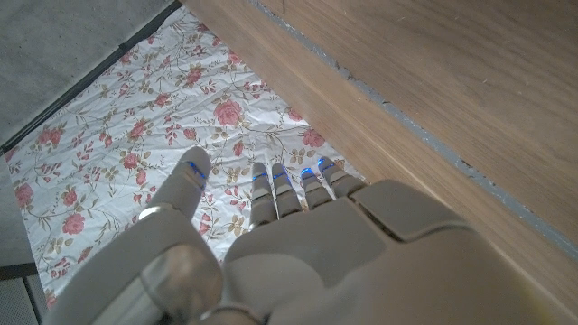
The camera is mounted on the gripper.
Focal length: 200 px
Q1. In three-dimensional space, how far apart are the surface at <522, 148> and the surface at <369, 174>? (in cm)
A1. That's roughly 29.4 centimetres.

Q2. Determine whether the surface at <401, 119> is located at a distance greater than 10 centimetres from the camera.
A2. Yes

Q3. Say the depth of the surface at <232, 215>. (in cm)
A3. Estimated at 51.3 centimetres.

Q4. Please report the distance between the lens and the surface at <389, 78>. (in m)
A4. Around 0.232 metres.

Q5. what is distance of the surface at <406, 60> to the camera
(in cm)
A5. 20.2 centimetres from the camera.

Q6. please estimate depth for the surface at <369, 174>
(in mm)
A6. About 466 millimetres.

